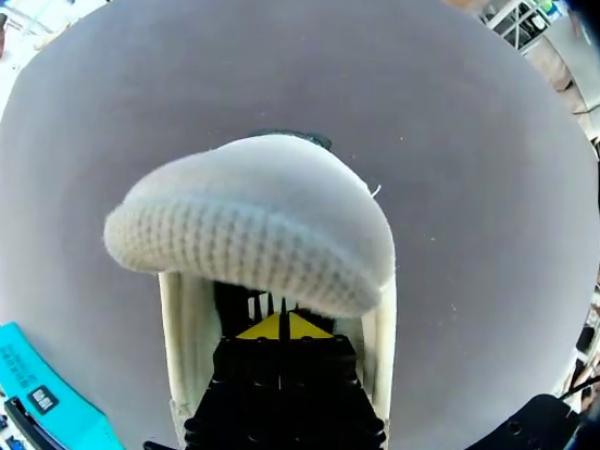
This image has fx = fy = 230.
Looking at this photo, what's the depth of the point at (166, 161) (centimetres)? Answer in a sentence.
Relative to the camera, the point at (166, 161) sits at a depth of 13.9 cm.
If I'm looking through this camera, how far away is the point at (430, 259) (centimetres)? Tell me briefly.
The point at (430, 259) is at a depth of 14.4 cm.
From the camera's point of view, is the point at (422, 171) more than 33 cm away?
Nope
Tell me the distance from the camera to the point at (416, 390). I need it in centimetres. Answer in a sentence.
Relative to the camera, the point at (416, 390) sits at a depth of 15.0 cm.
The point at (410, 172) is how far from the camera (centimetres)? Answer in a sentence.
Looking through the camera, the point at (410, 172) is about 14.1 cm away.
